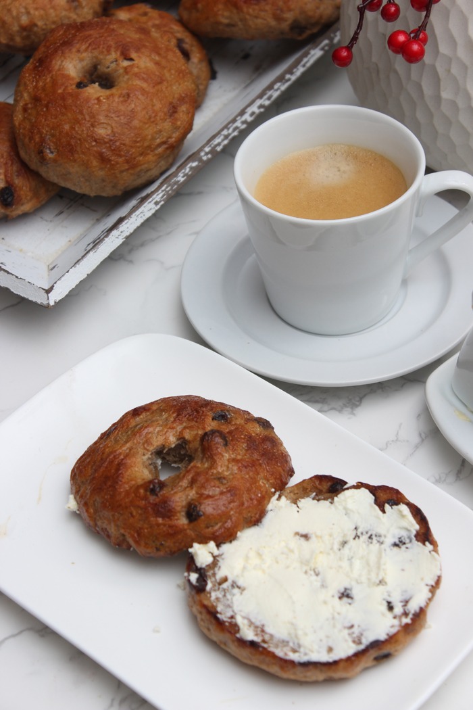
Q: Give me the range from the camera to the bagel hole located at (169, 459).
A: 44.8 cm
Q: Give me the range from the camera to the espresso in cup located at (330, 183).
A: 49.4 cm
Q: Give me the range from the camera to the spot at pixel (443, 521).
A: 42.9 cm
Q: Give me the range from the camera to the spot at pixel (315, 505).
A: 42.1 cm
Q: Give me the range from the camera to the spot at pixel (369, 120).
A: 49.7 cm
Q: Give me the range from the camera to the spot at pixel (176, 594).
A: 42.0 cm
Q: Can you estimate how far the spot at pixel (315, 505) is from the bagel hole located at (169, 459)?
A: 6.2 cm
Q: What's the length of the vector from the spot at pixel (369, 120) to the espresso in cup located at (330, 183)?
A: 3.2 cm
